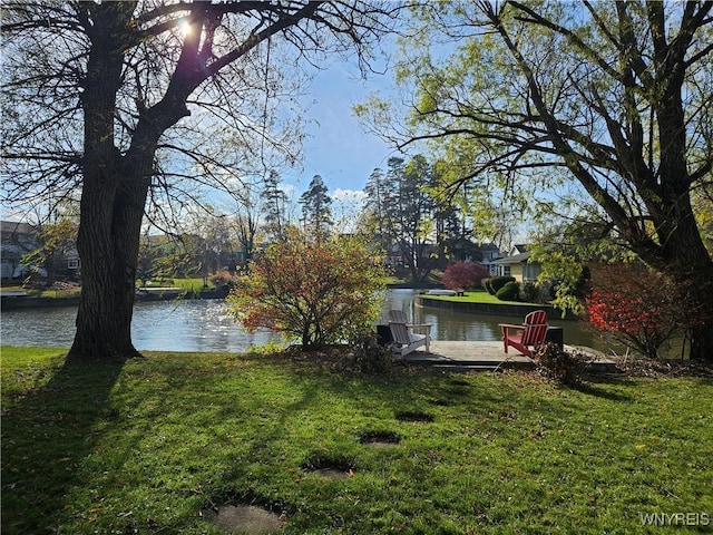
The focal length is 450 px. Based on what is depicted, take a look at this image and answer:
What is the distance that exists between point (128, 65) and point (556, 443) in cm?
792

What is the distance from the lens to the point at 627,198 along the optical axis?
9.41 m

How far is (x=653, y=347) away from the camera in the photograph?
8.94m

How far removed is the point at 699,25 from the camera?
25.4 feet

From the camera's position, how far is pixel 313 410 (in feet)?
16.2

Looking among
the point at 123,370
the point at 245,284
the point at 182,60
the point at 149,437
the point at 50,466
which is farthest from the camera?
the point at 245,284

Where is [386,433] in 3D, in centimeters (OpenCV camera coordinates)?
(28, 157, 428)

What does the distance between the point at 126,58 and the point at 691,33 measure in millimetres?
9480

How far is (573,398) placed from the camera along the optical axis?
19.1 feet

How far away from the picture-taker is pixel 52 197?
754 centimetres

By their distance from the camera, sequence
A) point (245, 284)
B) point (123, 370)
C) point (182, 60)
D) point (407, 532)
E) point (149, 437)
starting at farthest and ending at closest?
point (245, 284) > point (182, 60) > point (123, 370) > point (149, 437) > point (407, 532)

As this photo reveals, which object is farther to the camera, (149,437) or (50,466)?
(149,437)

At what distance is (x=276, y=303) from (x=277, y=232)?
188 cm

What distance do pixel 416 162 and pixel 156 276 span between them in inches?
254

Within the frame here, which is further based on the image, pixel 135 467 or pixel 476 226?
pixel 476 226

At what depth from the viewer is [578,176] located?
895 cm

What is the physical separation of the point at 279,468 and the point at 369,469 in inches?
26.7

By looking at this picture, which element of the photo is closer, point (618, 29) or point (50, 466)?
point (50, 466)

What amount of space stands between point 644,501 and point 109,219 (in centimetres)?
794

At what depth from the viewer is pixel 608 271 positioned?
31.3 ft

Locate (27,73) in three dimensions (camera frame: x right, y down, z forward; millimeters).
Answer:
(-4569, -2698, 6262)

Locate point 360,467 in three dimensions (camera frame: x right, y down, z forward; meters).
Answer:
(0.03, 1.54, 3.46)

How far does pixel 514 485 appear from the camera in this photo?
126 inches
